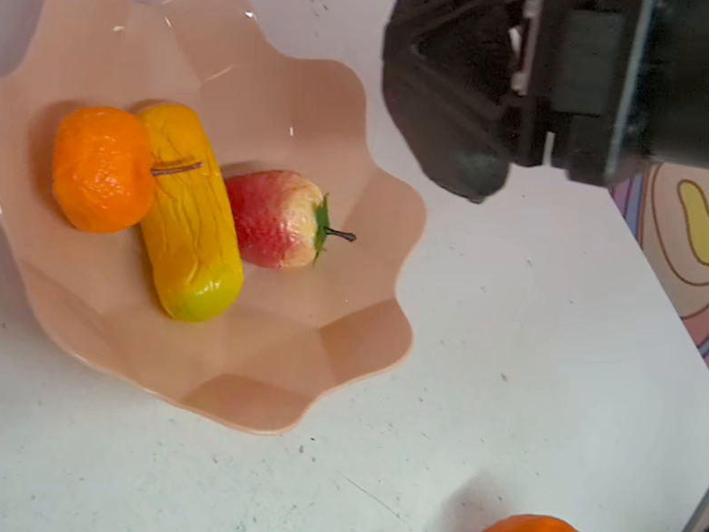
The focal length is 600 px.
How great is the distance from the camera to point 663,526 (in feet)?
1.684

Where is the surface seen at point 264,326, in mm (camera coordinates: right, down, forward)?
(-52, 33, 346)

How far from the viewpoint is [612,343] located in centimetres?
57.7

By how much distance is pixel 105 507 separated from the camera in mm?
274

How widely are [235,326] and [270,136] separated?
5.23 inches

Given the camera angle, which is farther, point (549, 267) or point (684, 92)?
point (549, 267)

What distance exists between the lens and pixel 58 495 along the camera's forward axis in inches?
10.45

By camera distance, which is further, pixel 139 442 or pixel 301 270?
pixel 301 270

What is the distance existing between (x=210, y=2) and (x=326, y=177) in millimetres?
125

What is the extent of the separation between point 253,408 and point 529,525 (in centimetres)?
18.9

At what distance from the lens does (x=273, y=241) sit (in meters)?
0.345

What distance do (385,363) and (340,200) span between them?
0.413ft

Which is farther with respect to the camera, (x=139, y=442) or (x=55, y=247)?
(x=139, y=442)

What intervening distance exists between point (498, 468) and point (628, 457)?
16.0 cm

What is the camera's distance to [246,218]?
34.5 centimetres

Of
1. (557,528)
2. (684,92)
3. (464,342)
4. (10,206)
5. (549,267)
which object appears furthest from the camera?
(549,267)

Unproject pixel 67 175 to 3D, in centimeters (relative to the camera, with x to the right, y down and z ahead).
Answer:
(-13.1, -3.8, 26.8)

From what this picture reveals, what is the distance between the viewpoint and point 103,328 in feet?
0.892

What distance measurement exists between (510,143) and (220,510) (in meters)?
0.217

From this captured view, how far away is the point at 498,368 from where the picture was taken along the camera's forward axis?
0.470m

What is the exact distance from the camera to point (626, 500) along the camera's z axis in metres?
0.497

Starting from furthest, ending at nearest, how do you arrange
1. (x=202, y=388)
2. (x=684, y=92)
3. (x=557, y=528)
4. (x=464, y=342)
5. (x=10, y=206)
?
(x=464, y=342), (x=557, y=528), (x=202, y=388), (x=10, y=206), (x=684, y=92)

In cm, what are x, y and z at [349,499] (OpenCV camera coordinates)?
(-0.4, 12.7, 35.2)
